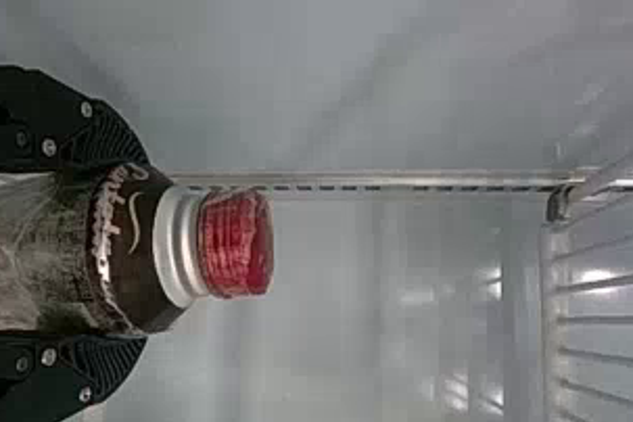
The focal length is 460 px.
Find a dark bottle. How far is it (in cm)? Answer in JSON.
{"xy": [36, 255], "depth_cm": 12.4}
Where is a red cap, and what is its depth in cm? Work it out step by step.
Position in the image: (235, 212)
Opposite edges: (236, 191), (236, 295)
Apparent span = 295 − 191 = 104 px
Actual span ≈ 3.1 cm
Distance = focal length × actual span ÷ apparent span = 460 × 3.1 ÷ 104 = 13.7 cm
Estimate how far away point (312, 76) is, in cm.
16.0
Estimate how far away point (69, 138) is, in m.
0.14
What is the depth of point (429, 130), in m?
0.20
